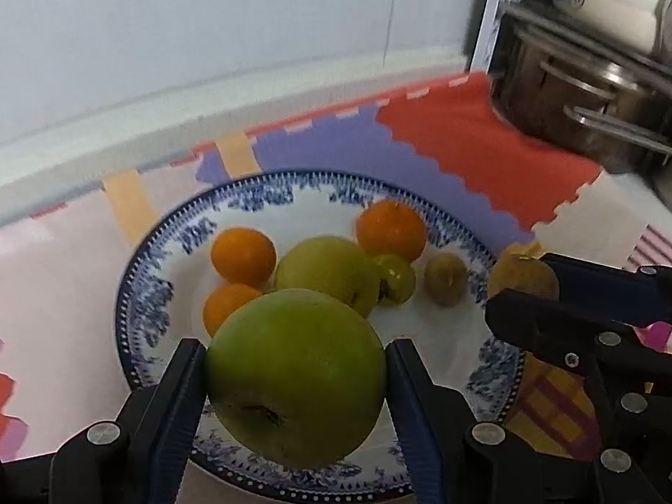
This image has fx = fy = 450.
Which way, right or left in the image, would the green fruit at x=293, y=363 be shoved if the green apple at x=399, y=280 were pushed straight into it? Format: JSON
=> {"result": "left"}
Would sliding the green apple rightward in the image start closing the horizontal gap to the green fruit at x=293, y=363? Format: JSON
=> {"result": "no"}
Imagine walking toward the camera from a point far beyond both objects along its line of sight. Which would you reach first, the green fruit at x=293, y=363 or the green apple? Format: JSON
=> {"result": "the green apple"}
